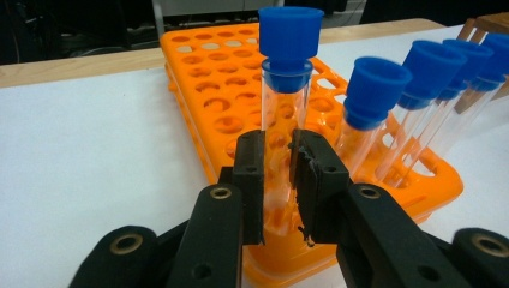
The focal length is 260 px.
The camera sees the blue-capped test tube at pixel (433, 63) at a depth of 7.9 cm.
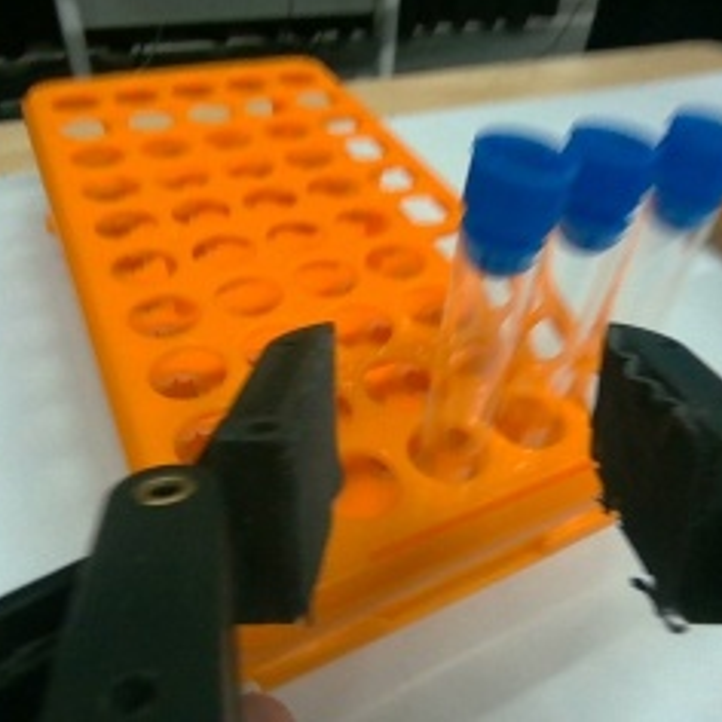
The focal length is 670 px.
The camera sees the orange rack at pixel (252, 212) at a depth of 21.0 cm.
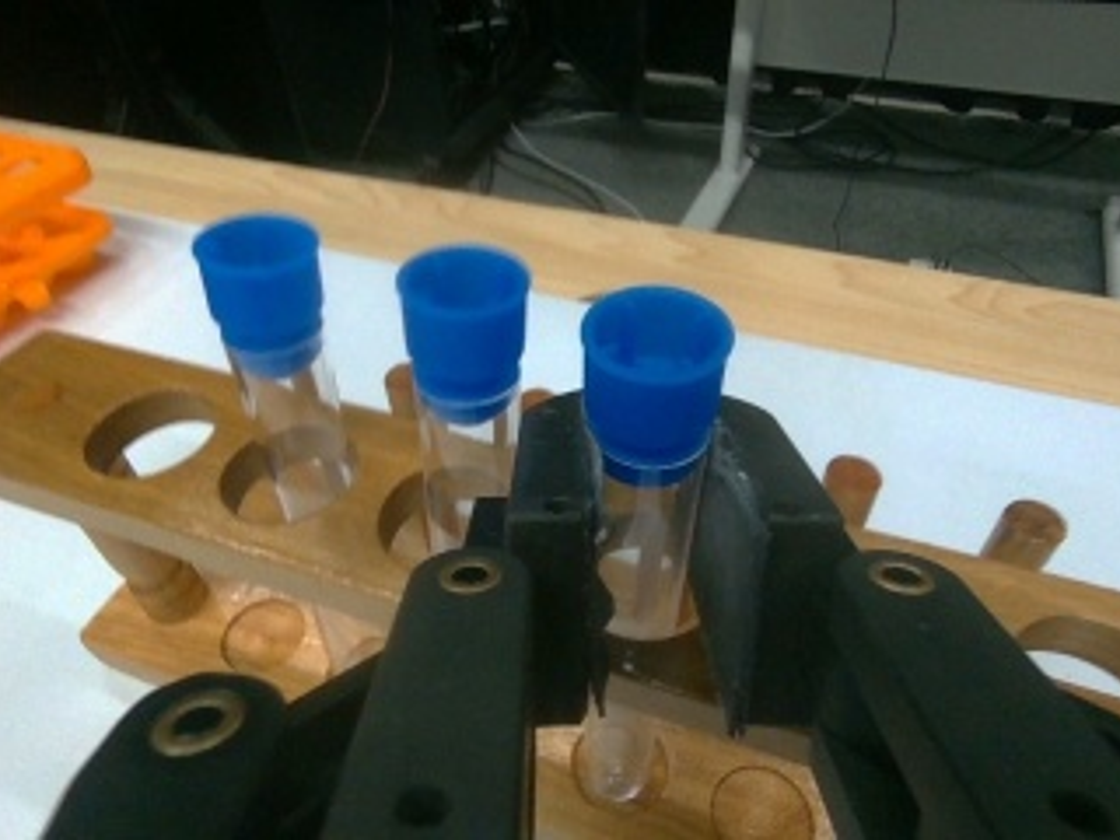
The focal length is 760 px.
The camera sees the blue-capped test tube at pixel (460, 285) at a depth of 9.6 cm.
